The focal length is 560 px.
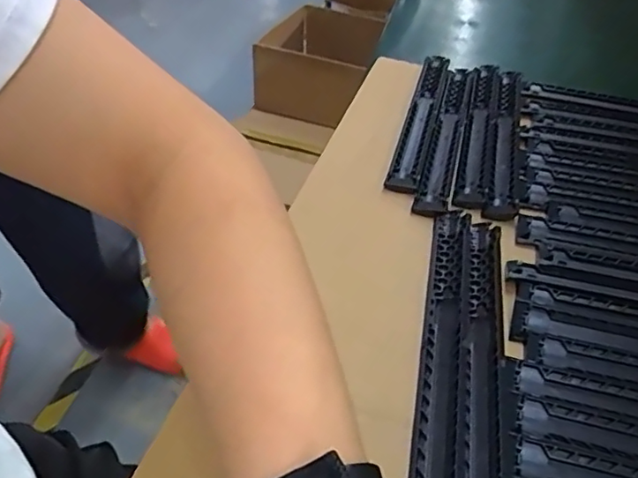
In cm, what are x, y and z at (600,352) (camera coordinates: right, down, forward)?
(15.7, 6.3, 30.5)

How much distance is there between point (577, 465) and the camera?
26.0 cm

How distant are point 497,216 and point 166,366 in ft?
2.928

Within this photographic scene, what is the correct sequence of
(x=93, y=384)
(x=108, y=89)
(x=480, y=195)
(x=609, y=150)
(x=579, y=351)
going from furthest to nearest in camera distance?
(x=93, y=384) → (x=609, y=150) → (x=480, y=195) → (x=579, y=351) → (x=108, y=89)

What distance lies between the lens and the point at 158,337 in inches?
44.44

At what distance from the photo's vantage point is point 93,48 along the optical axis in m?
0.217

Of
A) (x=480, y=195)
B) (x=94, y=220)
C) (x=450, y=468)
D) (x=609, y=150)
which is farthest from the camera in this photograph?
(x=94, y=220)

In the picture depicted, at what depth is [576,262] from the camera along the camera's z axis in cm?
36.3

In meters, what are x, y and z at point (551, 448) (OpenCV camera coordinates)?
(0.112, 0.101, 0.266)

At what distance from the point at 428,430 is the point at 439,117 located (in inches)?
12.37

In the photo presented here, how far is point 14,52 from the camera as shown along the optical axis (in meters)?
0.184

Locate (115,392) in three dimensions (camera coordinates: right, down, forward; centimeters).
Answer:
(-39.8, 30.0, 113.3)

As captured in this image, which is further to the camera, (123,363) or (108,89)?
(123,363)

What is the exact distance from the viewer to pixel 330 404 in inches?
7.19

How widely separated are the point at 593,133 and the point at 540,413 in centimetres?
29.6

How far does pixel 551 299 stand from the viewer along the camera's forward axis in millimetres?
335

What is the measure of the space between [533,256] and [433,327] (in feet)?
0.338

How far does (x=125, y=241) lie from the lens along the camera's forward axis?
853mm

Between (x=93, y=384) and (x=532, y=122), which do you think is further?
(x=93, y=384)

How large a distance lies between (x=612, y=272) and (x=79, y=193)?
31.5cm

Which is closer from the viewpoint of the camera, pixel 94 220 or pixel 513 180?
pixel 513 180

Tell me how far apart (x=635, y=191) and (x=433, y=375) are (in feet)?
0.798

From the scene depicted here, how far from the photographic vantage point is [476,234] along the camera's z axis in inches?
15.04
